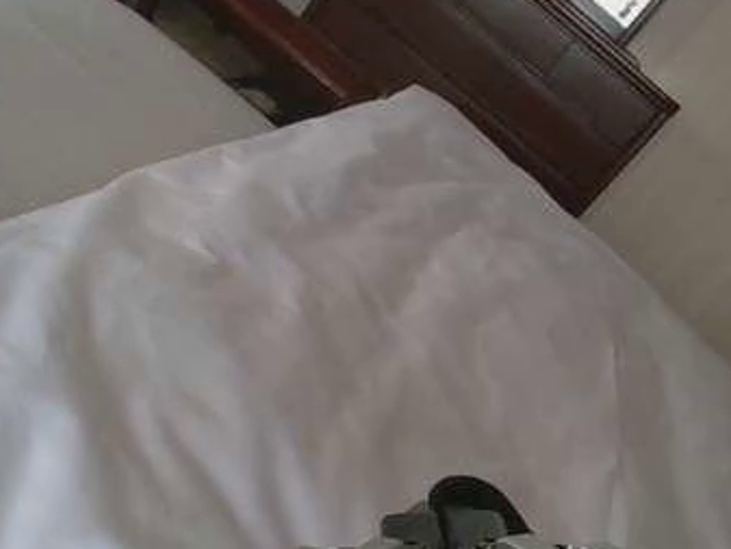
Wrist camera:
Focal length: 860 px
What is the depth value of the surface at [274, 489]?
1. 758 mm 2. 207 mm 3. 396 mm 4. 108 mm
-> 3
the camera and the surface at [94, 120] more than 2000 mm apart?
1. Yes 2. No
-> 2
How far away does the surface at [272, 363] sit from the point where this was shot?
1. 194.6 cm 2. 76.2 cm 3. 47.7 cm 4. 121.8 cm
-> 3
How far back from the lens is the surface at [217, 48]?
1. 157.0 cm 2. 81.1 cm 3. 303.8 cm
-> 3
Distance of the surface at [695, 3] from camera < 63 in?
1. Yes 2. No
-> 2
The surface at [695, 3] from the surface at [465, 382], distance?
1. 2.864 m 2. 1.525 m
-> 1
